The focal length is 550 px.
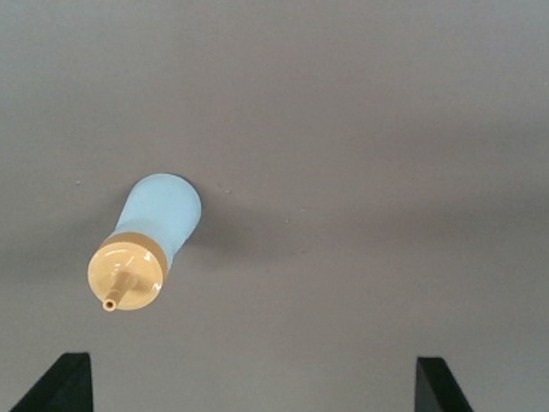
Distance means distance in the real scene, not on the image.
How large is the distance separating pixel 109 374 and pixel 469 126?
45.3cm

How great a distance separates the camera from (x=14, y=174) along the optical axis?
1.757 ft

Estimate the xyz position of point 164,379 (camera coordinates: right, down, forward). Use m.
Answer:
(-0.117, 0.185, 0.608)

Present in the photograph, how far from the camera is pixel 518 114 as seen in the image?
0.519m

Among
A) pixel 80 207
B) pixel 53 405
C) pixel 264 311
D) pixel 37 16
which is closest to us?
pixel 53 405

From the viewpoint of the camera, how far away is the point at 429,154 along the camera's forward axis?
1.743 ft

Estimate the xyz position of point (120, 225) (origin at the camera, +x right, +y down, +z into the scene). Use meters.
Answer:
(-0.119, 0.015, 0.435)

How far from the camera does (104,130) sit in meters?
0.522

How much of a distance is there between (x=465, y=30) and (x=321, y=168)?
0.186 meters

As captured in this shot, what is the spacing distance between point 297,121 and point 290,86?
0.034m

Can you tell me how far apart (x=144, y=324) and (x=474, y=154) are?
0.376m

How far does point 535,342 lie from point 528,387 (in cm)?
5.6

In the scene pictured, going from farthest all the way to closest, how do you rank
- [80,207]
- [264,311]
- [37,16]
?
[264,311] > [80,207] > [37,16]

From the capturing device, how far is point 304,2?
1.593 ft

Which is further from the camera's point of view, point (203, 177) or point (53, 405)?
point (203, 177)

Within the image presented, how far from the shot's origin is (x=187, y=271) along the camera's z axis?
22.37 inches

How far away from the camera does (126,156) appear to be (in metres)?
0.530

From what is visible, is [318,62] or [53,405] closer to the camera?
[53,405]

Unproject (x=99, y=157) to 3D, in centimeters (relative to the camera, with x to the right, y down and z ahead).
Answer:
(-16.7, -4.7, 53.0)

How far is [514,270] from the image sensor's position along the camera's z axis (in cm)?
57.1

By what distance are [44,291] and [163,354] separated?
0.137 metres

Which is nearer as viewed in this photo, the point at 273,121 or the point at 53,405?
the point at 53,405

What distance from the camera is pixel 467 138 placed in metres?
0.526
